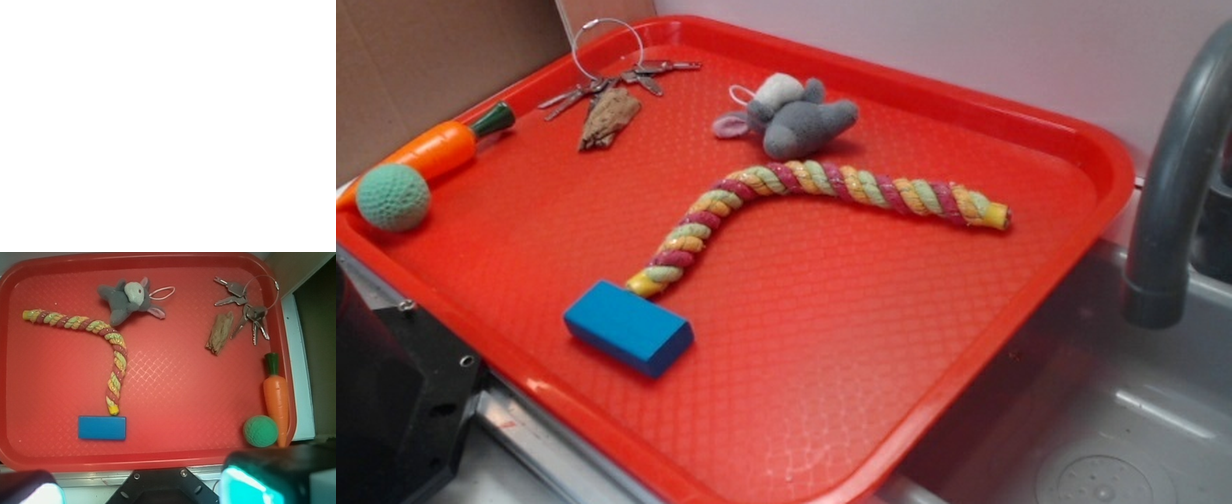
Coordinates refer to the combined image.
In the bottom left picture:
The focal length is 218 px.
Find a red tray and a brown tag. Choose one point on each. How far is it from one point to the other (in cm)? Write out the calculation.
Red tray: pixel (4, 377), depth ≈ 29.7 cm
Brown tag: pixel (220, 333), depth ≈ 28.9 cm
Difference in the image plane ≈ 30.5 cm
Depth difference = 29.7 - 28.9 = 0.8 cm
Straight-line distance = √(difference in the image plane² + depth difference²) = √(30.5² + 0.8²) = 30.5 cm
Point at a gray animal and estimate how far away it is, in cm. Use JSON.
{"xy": [127, 301], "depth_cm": 28.6}
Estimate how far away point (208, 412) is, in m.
0.29
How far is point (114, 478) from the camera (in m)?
0.29
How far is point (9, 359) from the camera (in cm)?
30.1
